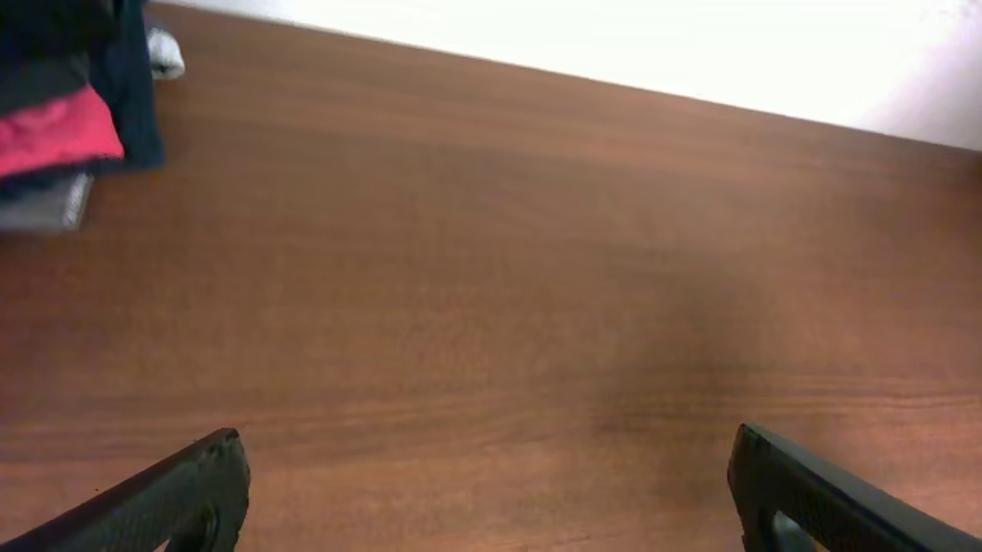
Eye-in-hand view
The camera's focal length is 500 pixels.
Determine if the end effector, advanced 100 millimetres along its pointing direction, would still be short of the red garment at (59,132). yes
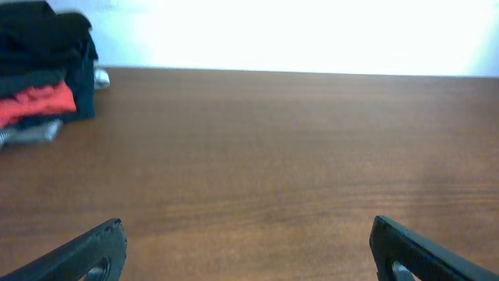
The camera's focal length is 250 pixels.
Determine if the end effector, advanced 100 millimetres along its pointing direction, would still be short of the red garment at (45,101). yes
